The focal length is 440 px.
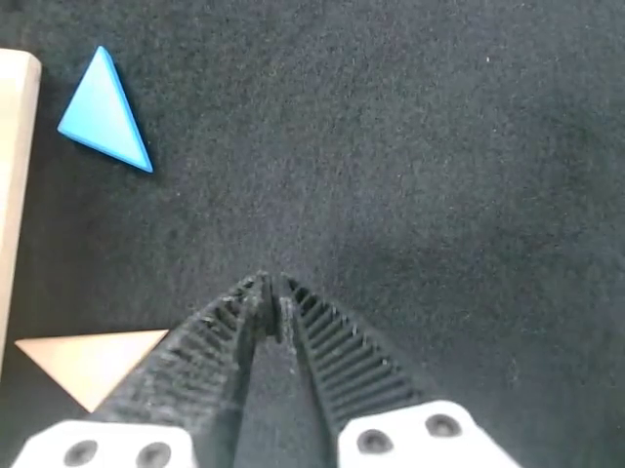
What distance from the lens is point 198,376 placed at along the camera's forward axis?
0.089m

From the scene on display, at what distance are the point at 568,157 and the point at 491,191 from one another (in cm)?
3.3

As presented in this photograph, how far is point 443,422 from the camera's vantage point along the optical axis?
0.261 feet

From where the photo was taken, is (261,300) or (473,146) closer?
(261,300)

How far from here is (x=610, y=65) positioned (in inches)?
6.87

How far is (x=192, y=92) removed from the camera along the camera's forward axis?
0.164 meters

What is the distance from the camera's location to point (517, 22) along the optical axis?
17.4cm

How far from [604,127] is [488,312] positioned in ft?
0.281

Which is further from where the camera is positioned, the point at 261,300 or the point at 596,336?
the point at 596,336

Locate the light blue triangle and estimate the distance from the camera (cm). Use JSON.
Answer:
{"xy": [103, 111], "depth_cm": 15.4}

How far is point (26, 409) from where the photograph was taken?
0.150 metres

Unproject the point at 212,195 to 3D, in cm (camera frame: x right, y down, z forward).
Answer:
(-3.4, -1.2, 16.1)

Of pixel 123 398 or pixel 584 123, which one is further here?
pixel 584 123

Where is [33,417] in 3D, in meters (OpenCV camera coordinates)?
(-0.093, 0.065, 0.150)

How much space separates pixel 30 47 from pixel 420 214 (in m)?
0.156

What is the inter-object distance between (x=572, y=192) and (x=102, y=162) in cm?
17.5

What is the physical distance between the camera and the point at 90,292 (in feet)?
0.510

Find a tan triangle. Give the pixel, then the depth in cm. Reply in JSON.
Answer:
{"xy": [93, 361], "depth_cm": 15.1}

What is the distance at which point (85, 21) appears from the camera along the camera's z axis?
165 millimetres
